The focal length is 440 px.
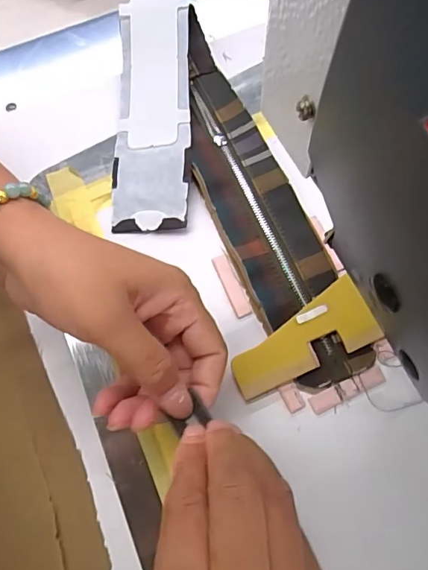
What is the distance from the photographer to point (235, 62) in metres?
0.36

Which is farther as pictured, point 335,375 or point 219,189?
point 219,189

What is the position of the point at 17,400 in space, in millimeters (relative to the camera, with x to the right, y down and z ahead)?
(-117, 68, 269)

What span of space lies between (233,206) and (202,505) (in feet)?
0.62

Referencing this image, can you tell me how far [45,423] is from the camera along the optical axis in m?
0.27

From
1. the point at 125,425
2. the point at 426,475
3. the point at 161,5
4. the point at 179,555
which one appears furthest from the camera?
the point at 161,5

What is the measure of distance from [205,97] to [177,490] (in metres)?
0.27

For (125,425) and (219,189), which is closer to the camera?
(125,425)

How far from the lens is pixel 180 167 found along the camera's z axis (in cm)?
31.2

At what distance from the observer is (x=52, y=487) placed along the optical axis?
0.823 ft

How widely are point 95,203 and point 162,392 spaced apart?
0.16 meters

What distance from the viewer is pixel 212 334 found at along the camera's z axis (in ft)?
0.77

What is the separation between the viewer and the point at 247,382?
266 mm

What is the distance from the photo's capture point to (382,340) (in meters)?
0.27

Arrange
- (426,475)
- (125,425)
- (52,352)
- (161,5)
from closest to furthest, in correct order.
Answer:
1. (125,425)
2. (426,475)
3. (52,352)
4. (161,5)

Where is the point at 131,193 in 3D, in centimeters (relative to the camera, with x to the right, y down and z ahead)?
(-5.9, -6.6, 31.3)

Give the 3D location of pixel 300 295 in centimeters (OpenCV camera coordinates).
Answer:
(5.5, 0.6, 28.4)

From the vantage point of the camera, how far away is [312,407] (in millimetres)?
264

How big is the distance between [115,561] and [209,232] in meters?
0.20

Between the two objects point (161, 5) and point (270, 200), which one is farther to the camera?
point (161, 5)

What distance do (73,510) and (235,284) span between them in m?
0.16

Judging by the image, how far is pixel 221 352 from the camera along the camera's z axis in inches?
9.26
